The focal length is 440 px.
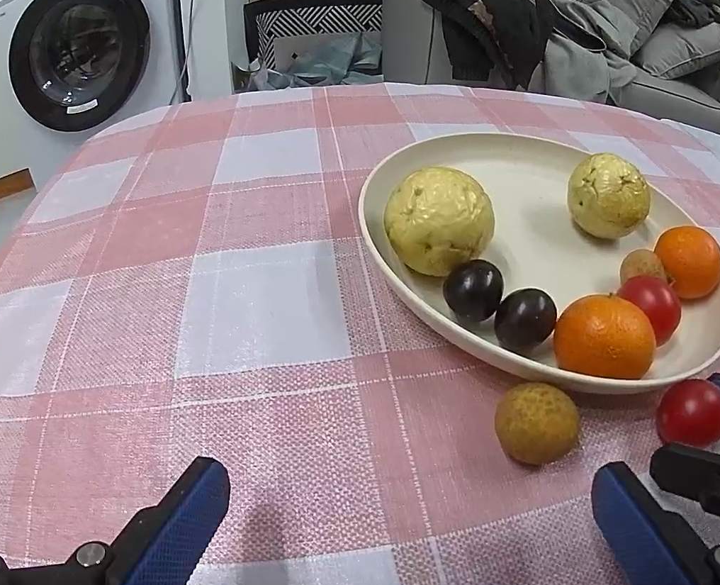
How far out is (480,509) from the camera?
0.124 m

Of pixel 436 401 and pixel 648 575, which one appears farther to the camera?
pixel 436 401

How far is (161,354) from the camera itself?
0.563 feet

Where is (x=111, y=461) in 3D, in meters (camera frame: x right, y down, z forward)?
(-0.095, 0.060, 0.135)

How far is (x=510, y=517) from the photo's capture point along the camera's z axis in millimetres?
121

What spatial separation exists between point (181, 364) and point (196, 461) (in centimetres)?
7.2

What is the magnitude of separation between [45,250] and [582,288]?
12.51 inches

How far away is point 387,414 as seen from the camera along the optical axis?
0.496ft

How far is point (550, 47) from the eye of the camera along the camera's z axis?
3.105ft

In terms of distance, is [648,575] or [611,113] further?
[611,113]

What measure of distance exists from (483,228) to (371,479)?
4.15 inches

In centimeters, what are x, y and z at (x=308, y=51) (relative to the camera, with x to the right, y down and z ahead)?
(-22.6, -96.2, 154.7)

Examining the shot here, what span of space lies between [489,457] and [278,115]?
326mm

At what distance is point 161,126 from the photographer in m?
0.359

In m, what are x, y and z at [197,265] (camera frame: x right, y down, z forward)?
(-0.083, -0.015, 0.211)

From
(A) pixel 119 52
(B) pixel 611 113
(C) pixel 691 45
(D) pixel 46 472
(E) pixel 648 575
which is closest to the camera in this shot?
(E) pixel 648 575

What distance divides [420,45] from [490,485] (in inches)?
45.14

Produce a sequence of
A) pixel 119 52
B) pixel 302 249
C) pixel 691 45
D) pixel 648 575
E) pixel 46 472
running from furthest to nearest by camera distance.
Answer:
pixel 691 45, pixel 119 52, pixel 302 249, pixel 46 472, pixel 648 575

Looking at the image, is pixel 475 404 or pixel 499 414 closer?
pixel 499 414

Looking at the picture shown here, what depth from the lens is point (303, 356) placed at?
0.560 feet

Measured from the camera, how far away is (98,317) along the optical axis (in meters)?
0.187

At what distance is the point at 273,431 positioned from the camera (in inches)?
5.77

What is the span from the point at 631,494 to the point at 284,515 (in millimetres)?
102
